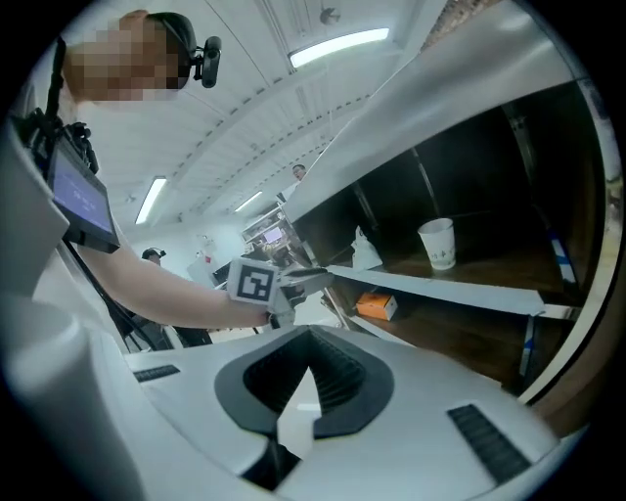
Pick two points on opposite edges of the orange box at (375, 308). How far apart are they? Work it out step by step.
Real span ≈ 10.5 cm
Edges: (374, 318), (378, 293)
Span in pixels = √((378 − 374)² + (318 − 293)²) = 25 px
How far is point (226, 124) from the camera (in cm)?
153.8
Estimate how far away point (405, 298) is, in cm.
57.0
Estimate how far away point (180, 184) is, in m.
2.041
